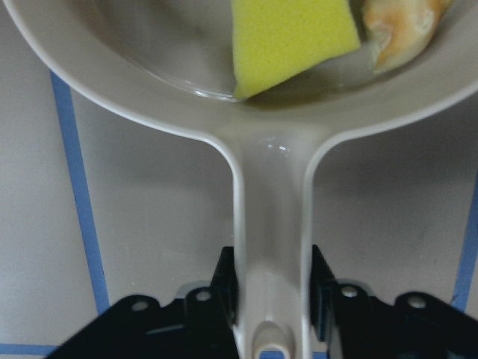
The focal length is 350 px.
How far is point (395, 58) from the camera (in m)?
0.17
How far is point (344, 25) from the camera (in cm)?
15.1
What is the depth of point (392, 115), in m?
0.14
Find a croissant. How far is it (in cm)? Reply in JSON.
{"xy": [400, 26], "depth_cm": 15.9}
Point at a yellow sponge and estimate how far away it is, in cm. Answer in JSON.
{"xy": [281, 37], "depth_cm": 15.3}
